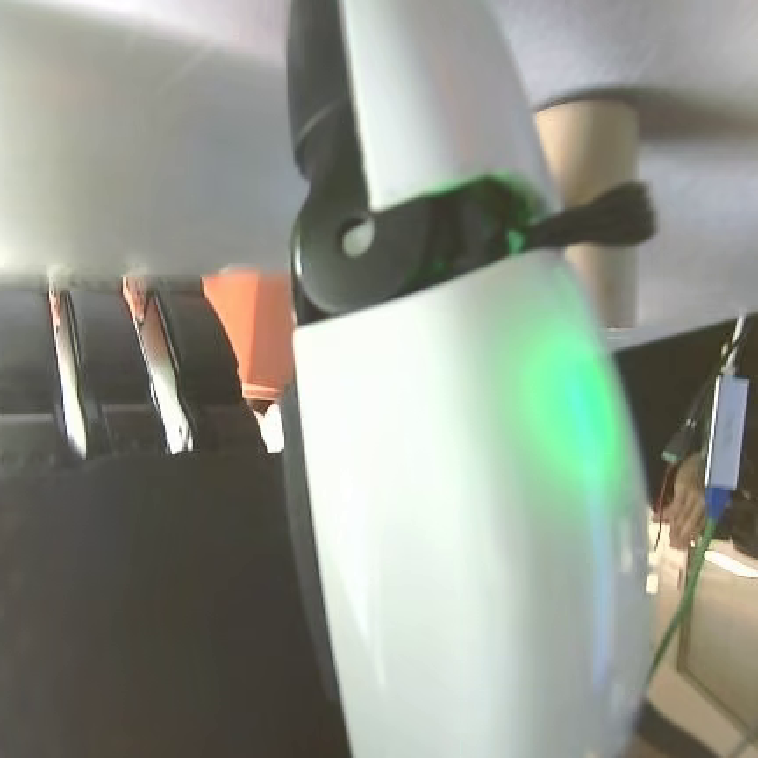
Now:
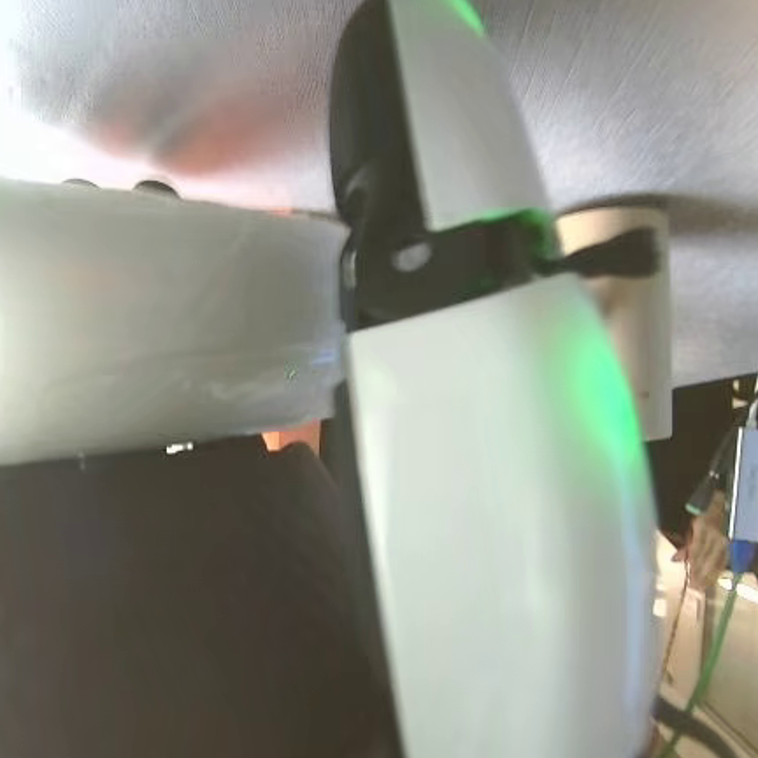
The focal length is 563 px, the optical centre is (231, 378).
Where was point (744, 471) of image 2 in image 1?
[721, 418]
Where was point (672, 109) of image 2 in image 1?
out of view
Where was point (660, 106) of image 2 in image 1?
out of view
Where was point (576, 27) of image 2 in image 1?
out of view
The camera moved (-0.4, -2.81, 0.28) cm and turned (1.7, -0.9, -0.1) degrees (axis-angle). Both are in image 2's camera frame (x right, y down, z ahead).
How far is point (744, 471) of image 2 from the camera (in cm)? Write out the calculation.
Match in image 1: (721, 418)
Lens distortion: too large to triangulate
Estimated depth ≈ 45.1 cm
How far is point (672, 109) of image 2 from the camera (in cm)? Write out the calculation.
Match in image 1: out of view, so can't triangulate
Estimated depth ≈ 11.9 cm
